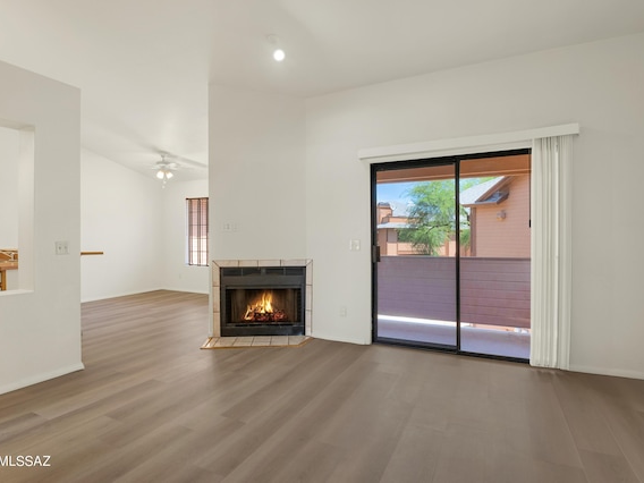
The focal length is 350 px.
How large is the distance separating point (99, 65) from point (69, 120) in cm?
122

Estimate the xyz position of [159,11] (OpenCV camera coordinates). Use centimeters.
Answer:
(-142, -201, 301)

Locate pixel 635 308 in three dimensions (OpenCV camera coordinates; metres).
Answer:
(2.74, 0.59, 3.10)

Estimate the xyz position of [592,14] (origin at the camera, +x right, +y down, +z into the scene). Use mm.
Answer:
(2164, -1821, 2829)

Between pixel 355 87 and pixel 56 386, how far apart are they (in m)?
4.25

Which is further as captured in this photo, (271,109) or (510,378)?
(271,109)

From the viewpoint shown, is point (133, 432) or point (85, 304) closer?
point (133, 432)

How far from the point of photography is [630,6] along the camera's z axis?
8.98 ft

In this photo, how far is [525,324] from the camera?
3773 millimetres

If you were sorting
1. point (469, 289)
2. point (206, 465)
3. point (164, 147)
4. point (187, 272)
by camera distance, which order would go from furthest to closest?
point (187, 272) → point (164, 147) → point (469, 289) → point (206, 465)

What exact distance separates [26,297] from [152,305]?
3646mm

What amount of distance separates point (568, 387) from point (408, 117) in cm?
298

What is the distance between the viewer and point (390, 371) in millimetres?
3279

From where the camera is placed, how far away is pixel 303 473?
1836mm

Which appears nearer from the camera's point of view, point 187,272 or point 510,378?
point 510,378

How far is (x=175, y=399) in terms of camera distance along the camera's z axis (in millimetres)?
2661

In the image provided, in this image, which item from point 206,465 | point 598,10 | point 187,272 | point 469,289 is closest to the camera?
point 206,465

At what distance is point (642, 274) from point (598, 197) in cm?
75

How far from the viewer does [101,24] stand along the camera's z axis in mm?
3257

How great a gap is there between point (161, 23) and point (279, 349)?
11.4ft

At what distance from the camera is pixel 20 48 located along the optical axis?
3753 millimetres

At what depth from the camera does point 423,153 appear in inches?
150

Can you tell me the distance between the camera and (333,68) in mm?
3745
